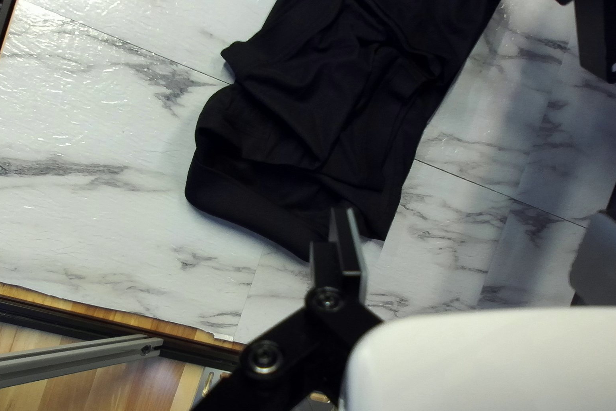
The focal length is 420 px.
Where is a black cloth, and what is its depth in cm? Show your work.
Pixel: (346, 67)
Edge pixels: (227, 47), (419, 139)
Span in the image = √((419 − 227)² + (139 − 47)²) = 213 px
Physical span ≈ 24.3 cm
Distance from the camera = focal length × physical span ÷ span in the image = 420 × 24.3 ÷ 213 = 47.9 cm
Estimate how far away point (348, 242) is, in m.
0.119
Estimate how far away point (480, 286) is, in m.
0.571
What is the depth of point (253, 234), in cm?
48.1
